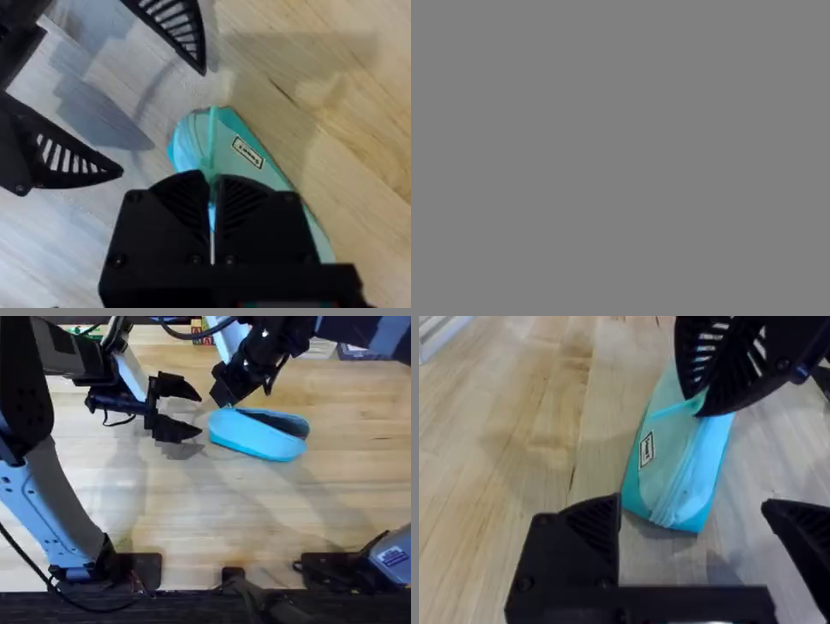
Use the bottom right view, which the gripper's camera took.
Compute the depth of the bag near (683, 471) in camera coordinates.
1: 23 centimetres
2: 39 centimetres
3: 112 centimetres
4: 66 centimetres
1: 23 centimetres
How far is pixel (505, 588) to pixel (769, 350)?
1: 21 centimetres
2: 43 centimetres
1: 21 centimetres
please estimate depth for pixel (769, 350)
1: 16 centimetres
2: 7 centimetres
1: 16 centimetres
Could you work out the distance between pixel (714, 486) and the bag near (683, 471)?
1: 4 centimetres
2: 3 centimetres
1: 4 centimetres
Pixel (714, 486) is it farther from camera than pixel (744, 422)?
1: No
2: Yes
1: No
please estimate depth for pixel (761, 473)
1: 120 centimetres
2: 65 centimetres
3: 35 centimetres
3: 35 centimetres
